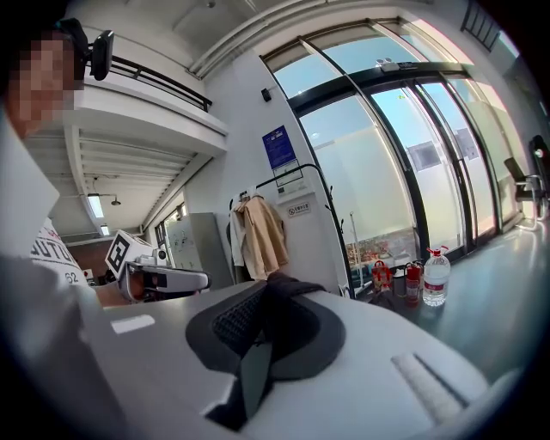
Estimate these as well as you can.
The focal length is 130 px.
Input: I want the one farther from the camera, pixel (188, 273) or pixel (322, 231). Tell me briefly.
Output: Looking at pixel (188, 273) and pixel (322, 231), the one further back is pixel (322, 231).
Input: I'd like the distance from the camera to pixel (293, 253). Tell me briefly.
Output: The camera is separated from pixel (293, 253) by 4.7 ft.
Input: Say which is more distant from the camera: pixel (206, 280) or pixel (276, 110). Tell me briefly.
Output: When pixel (206, 280) and pixel (276, 110) are compared by camera distance, the farther is pixel (276, 110).
Input: camera to pixel (308, 137) distance pls
Tell me briefly.
Output: From the lens, pixel (308, 137) is about 5.3 ft away.
Input: Pixel (378, 139) — depth? Tell me briefly.
Output: Along the camera's viewing axis, pixel (378, 139) is 3.9 ft out.
Input: Pixel (206, 280) and pixel (378, 139): distance? Tell me briefly.
Output: The distance separating pixel (206, 280) and pixel (378, 139) is roughly 6.6 ft.
Input: What's the straight distance from pixel (188, 273) over to pixel (322, 231)? Tell me briefly.
Output: Straight-line distance, pixel (188, 273) to pixel (322, 231): 4.2 ft.
